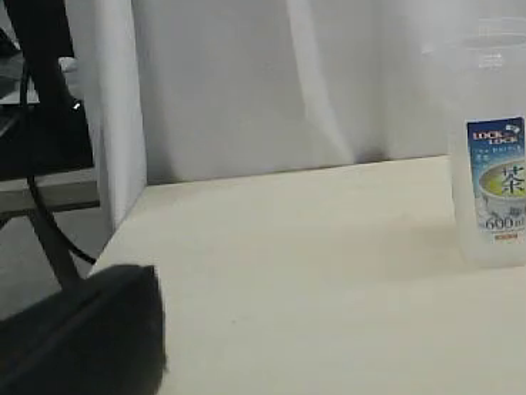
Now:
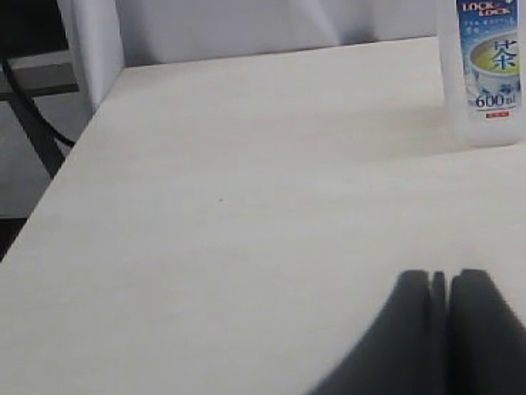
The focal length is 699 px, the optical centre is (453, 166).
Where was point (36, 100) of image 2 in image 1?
[56, 216]
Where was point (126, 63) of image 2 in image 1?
[148, 181]
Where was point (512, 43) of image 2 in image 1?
[520, 169]
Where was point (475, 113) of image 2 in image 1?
[485, 235]
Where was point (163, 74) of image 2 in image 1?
[184, 193]
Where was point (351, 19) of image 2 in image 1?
[366, 139]
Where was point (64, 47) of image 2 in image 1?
[90, 165]
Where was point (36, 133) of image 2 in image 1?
[53, 248]
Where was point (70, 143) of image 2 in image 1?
[90, 259]
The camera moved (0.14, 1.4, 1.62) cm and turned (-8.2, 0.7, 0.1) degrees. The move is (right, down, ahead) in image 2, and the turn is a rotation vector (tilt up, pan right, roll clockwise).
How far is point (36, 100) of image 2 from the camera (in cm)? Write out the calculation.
Same point in image 1: (56, 216)
Lens distortion: too large to triangulate
Depth by eye ~ 72.5 cm
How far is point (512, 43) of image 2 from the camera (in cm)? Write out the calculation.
Same point in image 1: (520, 169)
Lens distortion: small
With the camera's turn undone = (520, 169) rotated by (8.2, -0.7, -0.1) degrees = (512, 68)
Shift in y = 68 - 43 = 25 px
Pixels from centre = 68 - 166 = -98 px
Depth = (focal length * move down - pixels from centre * move ahead) / shift = (699 * 1.4 - (-98) * 1.62) / 25 = (978.6 - (-158.76)) / 25 = 1137.36 / 25 = 45.5 cm
